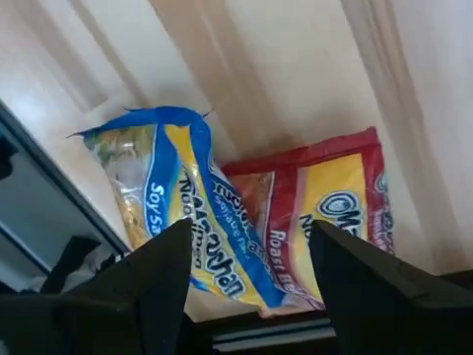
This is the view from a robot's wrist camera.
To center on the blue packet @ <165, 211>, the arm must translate left.
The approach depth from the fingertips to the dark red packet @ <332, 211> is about 52 mm.
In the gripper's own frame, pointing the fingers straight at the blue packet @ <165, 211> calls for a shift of 43 mm to the left and 24 mm down.
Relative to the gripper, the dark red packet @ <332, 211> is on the right.
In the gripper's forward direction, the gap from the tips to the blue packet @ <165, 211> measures 64 mm.
